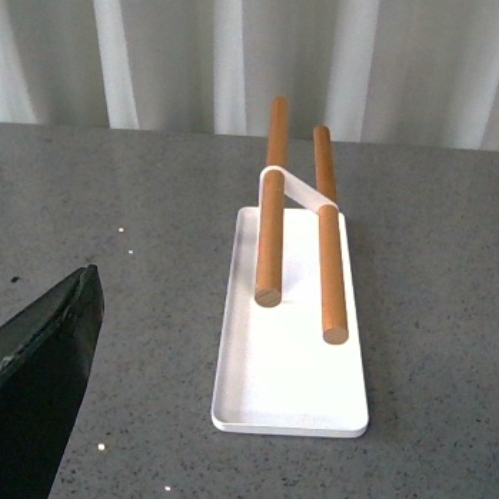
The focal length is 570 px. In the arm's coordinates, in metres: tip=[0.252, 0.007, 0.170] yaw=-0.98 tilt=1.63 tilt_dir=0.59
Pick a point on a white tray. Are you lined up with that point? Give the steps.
White tray: at (283, 381)
Spot straight below the gripper: below the image
Error right in the image ≈ 0.005 m
Error up in the image ≈ 0.214 m
Image right, in the arm's axes = (cos(yaw), sin(yaw)) = (cos(-0.98), sin(-0.98)) = (0.557, -0.830)
Image up, in the arm's axes = (-sin(yaw), cos(yaw)) = (0.830, 0.557)
Move = error right × image right + error up × image up = 0.005 × (0.557, -0.830) + 0.214 × (0.830, 0.557) = (0.180, 0.115) m
New position = tip + move = (0.252, 0.007) + (0.180, 0.115) = (0.432, 0.122) m
Distance to move = √(0.180² + 0.115²) = 0.214 m
Lined up (within 0.02 m)? 0.214 ≥ 0.02, so no
